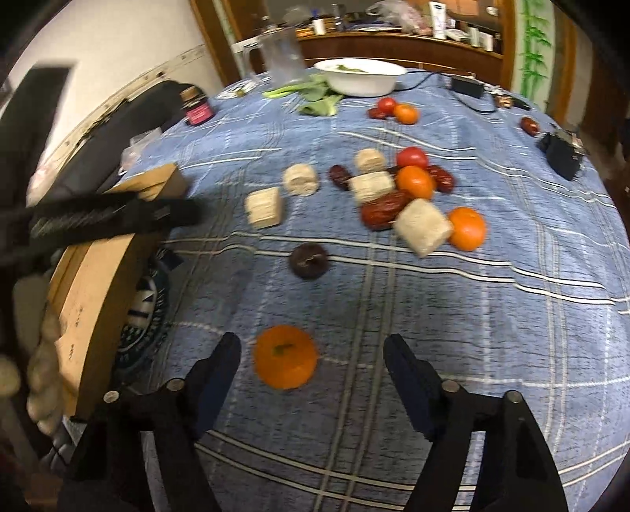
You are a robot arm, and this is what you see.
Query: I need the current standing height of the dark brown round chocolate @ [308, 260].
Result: Its top is 1.7 cm up.
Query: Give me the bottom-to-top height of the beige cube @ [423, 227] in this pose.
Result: It stands 3.1 cm high.
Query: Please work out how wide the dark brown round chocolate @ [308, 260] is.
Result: 2.6 cm, roughly.
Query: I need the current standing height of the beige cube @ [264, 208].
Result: It stands 2.6 cm high.
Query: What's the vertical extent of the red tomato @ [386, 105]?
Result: I'd say 2.0 cm.
